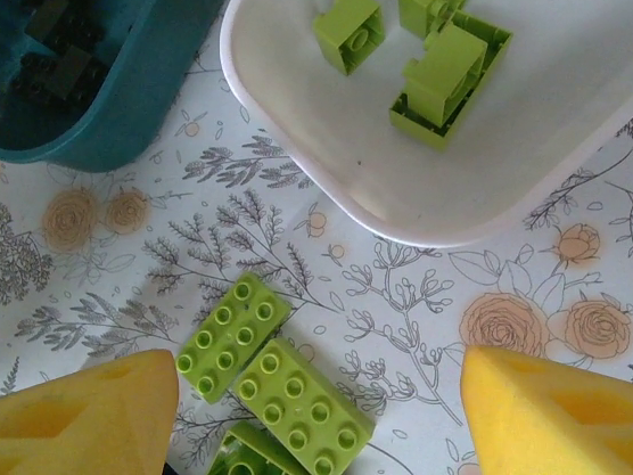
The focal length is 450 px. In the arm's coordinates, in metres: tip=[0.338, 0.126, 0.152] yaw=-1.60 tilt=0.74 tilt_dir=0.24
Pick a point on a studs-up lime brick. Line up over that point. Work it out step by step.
Studs-up lime brick: pixel (251, 310)
Spot straight below the gripper: (382, 341)
Gap right in the image ≈ -0.067 m
Gap up in the image ≈ 0.017 m
Image right, in the arm's axes = (cos(yaw), sin(yaw)) = (cos(-1.60), sin(-1.60)) = (-0.029, -1.000)
Image up, in the arm's axes = (-sin(yaw), cos(yaw)) = (1.000, -0.029)
Move = gap right × image right + gap up × image up = -0.067 × (-0.029, -1.000) + 0.017 × (1.000, -0.029) = (0.019, 0.067) m
New position = tip + move = (0.338, 0.126) + (0.019, 0.067) = (0.357, 0.193) m
Distance to move = √(0.019² + 0.067²) = 0.070 m
Lined up before the move (within 0.02 m)? 0.070 ≥ 0.02, so no
